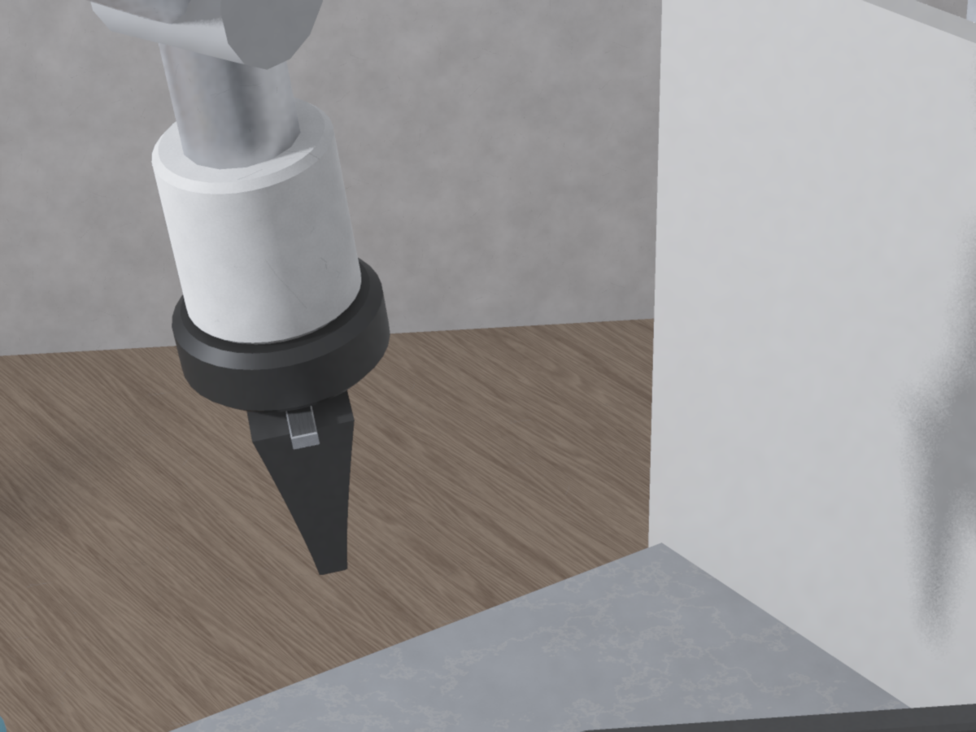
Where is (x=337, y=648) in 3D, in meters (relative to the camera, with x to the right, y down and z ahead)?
(-0.161, 0.302, 2.713)

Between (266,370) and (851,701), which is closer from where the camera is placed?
(266,370)

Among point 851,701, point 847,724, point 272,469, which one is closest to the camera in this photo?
point 847,724

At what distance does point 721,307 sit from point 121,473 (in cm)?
180.2

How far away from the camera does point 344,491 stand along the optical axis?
1018 mm

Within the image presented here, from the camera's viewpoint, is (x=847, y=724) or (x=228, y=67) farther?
(x=228, y=67)

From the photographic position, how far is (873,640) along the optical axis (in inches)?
52.12

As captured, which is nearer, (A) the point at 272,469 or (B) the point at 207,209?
(B) the point at 207,209

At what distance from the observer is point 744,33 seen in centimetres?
127.8

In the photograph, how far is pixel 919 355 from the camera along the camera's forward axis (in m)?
1.233

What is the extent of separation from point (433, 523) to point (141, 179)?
64.8 cm

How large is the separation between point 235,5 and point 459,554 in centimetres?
202.9

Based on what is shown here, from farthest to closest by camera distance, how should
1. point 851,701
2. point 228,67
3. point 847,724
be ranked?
point 851,701
point 228,67
point 847,724

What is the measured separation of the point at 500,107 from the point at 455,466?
0.500 metres

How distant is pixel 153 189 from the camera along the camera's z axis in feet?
10.714

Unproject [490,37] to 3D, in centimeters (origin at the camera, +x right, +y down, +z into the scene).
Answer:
(0.3, -41.7, 322.6)

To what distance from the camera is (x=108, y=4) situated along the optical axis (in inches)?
34.28

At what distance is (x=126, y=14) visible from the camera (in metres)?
0.911

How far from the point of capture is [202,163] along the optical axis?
0.945m

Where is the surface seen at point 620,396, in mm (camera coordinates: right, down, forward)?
(168, 39, 3230)

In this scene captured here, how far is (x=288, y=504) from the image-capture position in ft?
3.336

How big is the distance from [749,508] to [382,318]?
436 millimetres

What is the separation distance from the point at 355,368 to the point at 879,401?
37.4cm
